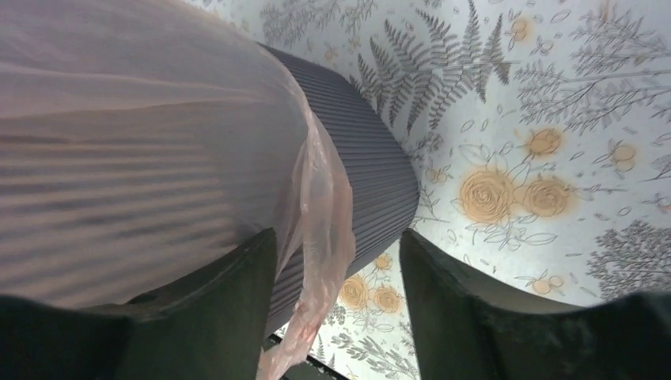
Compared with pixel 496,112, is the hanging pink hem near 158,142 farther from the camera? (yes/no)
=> No.
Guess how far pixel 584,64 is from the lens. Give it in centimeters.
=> 22.0 centimeters, roughly.
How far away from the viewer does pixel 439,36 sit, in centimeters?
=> Estimated at 27.3 centimeters.
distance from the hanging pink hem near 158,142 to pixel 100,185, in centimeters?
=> The distance is about 2.4 centimeters.
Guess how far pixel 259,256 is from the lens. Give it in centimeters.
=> Approximately 11.6 centimeters.
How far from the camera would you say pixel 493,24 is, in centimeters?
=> 24.9 centimeters or so.
